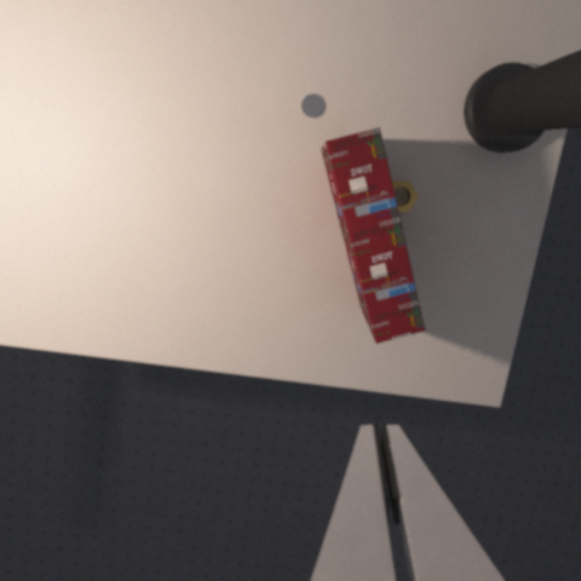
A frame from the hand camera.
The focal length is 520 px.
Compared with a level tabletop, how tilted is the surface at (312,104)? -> About 0 deg.
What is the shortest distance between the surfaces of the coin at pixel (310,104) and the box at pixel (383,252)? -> About 3.3 centimetres.
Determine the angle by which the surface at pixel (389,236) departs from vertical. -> About 90 deg.
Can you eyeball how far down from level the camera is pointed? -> About 78 deg.
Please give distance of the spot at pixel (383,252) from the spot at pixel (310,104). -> About 19.8 centimetres.
